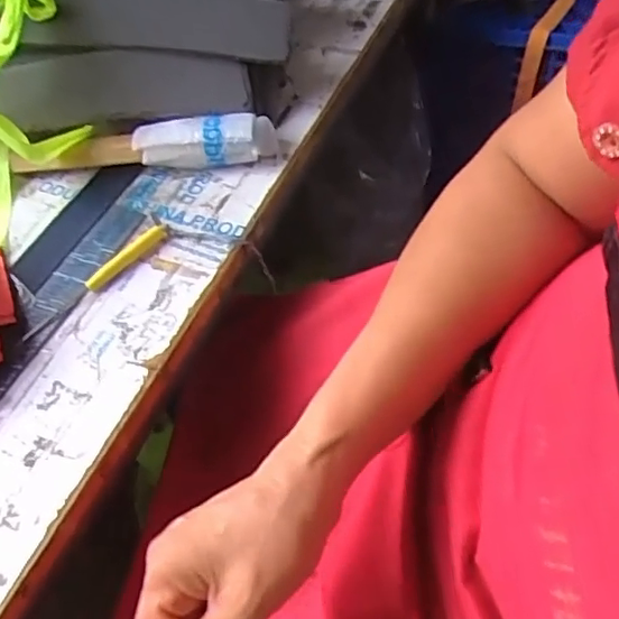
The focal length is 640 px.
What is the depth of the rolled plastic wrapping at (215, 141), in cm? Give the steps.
Edge pixels: (132, 149), (276, 135)
Actual span parallel to the image plane ≈ 12.6 cm
Span in the image = √((276 - 132)² + (149 - 135)²) = 145 px
Distance = focal length × actual span / span in the image = 640 × 12.6 / 145 = 55.6 cm
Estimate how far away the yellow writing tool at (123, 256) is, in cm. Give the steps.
Edge pixels: (86, 287), (167, 227)
Actual span parallel to the image plane ≈ 7.9 cm
Span in the image = √((167 - 86)² + (287 - 227)²) = 101 px
Distance = focal length × actual span / span in the image = 640 × 7.9 / 101 = 50.1 cm
